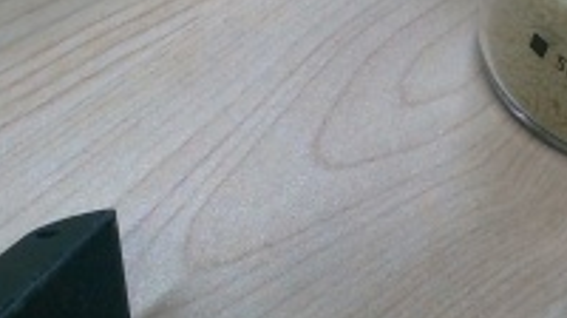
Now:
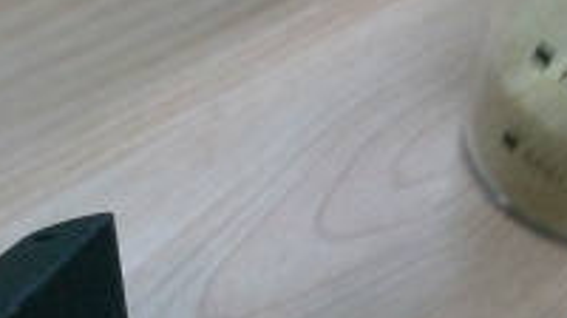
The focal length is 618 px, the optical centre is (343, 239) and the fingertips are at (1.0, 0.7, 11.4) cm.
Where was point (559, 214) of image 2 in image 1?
out of view
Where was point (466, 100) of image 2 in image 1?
[481, 6]
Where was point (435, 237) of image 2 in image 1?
[449, 161]
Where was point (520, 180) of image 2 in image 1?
[547, 93]
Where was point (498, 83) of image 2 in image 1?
out of view
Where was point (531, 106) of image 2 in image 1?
out of view
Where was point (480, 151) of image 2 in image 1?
[498, 63]
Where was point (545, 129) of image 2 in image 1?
out of view
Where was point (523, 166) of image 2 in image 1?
[553, 75]
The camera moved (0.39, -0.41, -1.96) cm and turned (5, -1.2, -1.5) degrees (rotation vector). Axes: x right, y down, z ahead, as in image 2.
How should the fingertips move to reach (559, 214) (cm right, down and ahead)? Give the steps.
In image 1: out of view, so can't triangulate
Estimated depth ≈ 15.9 cm
Right of the camera = (x - centre x) * depth / focal length = (559 - 343) * 15.9 / 618 = 5.6 cm
Down from the camera = (y - centre y) * depth / focal length = (214 - 239) * 15.9 / 618 = -0.6 cm
Offset = (right, down, depth) - fingertips = (5.6, -0.6, 15.9) - (1.0, 0.7, 11.4) = (4.6, -1.3, 4.5) cm
Between the fingers? no
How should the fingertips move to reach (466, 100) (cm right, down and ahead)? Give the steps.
In image 1: (481, 6)
Lens distortion: small
With the camera's turn undone = (481, 6) rotated by (-5, 1.2, 1.5) degrees = (496, 69)
Disparity in y = 69 - 100 = -31 px
Pixels from centre = 69 - 239 = -170 px
Depth = (focal length * move down - pixels from centre * move ahead) / disparity = (618 * (-0.41) - (-170) * (-1.96)) / (-31) = (-253.38 - 333.2) / (-31) = -586.58 / (-31) = 18.9 cm
Right of the camera = (x - centre x) * depth / focal length = (466 - 343) * 18.9 / 618 = 3.8 cm
Down from the camera = (y - centre y) * depth / focal length = (100 - 239) * 18.9 / 618 = -4.3 cm
Offset = (right, down, depth) - fingertips = (3.8, -4.3, 18.9) - (1.0, 0.7, 11.4) = (2.8, -5.0, 7.5) cm
Between the fingers? no
